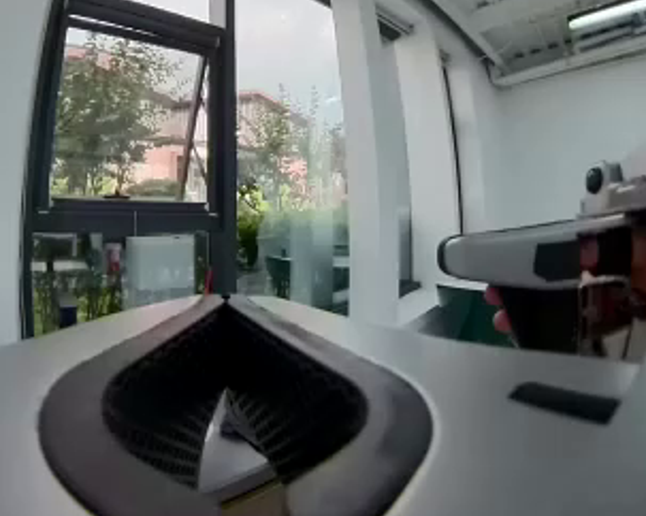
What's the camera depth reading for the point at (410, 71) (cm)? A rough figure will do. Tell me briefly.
The point at (410, 71) sits about 246 cm away.
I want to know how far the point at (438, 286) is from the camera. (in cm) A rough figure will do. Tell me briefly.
210 cm, roughly.
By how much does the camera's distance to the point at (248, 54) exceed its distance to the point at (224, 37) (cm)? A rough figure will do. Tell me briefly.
Around 29 cm, I think.
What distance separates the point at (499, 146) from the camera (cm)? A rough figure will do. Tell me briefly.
That's 382 cm.
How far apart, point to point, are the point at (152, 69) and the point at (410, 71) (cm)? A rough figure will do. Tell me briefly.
About 220 cm.
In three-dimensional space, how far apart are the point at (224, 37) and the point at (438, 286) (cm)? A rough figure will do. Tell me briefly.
Roughly 186 cm.
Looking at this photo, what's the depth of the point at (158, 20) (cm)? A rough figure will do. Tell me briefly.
It's about 92 cm away.
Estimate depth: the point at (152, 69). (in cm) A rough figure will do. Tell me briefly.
The point at (152, 69) sits about 103 cm away.
